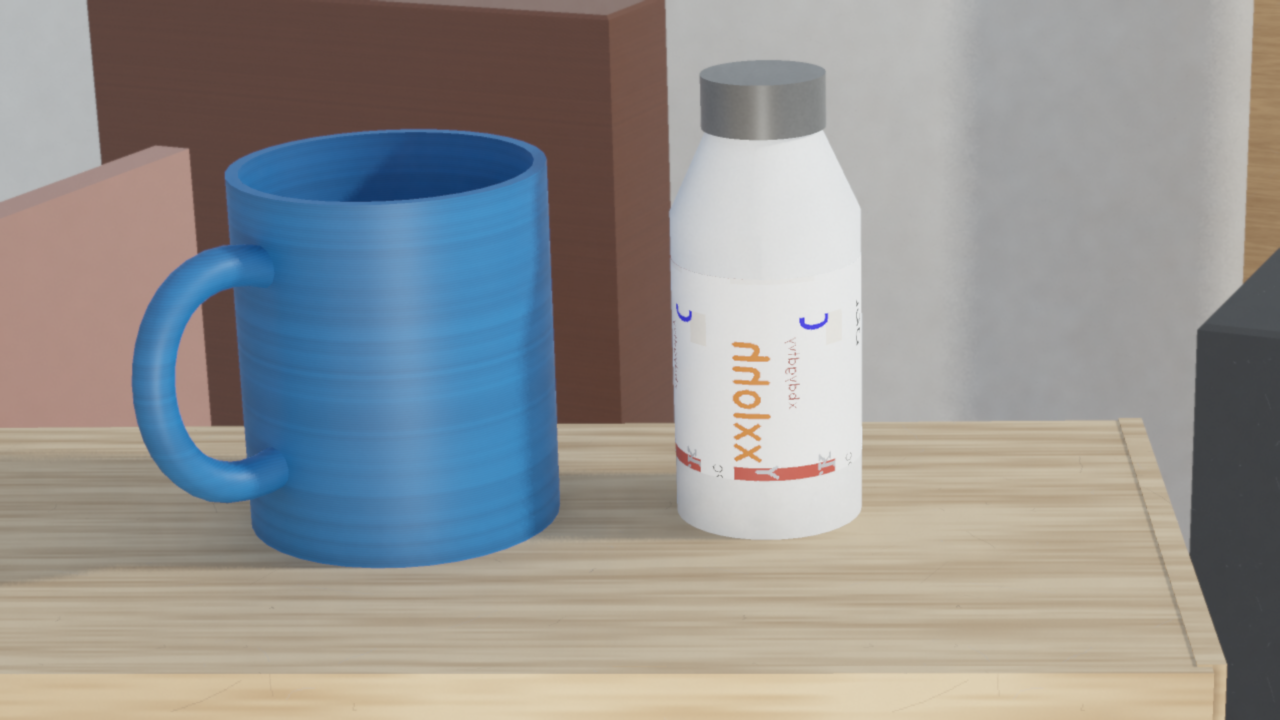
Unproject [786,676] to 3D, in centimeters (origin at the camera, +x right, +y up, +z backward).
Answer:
(3.1, -6.8, -58.6)

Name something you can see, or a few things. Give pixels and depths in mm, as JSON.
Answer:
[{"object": "mug", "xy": [375, 348], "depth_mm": 634}]

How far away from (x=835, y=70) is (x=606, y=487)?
8.937 ft

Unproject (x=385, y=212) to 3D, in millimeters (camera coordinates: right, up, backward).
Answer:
(-58, 34, -624)

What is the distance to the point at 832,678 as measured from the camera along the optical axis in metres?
0.586

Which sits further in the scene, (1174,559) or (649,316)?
(649,316)

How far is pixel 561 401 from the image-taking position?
271.4cm

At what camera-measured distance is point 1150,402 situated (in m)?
3.416

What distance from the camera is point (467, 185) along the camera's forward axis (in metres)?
0.694

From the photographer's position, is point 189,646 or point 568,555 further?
point 568,555

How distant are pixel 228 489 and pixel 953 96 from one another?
2782 mm

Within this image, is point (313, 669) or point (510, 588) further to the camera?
point (510, 588)

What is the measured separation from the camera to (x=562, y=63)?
8.543ft

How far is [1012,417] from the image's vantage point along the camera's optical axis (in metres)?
3.464

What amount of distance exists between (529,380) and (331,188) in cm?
8.0

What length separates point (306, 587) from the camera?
0.640 metres

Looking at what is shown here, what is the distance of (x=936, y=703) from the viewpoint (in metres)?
0.586

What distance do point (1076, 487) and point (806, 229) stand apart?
10.7 centimetres
